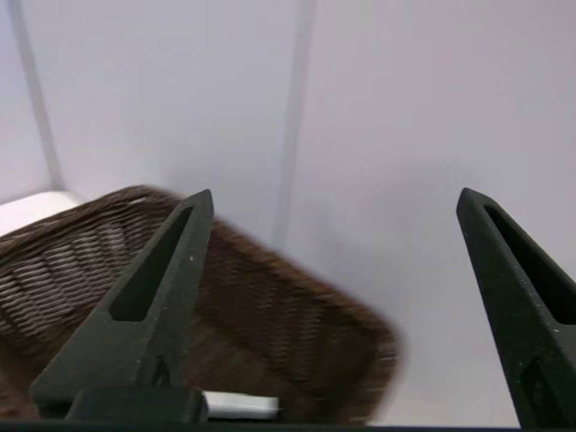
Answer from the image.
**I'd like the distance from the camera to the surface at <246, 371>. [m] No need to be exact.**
0.34 meters.

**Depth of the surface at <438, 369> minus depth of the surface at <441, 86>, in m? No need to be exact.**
0.07 meters.

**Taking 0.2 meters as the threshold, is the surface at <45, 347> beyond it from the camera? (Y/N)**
Y.

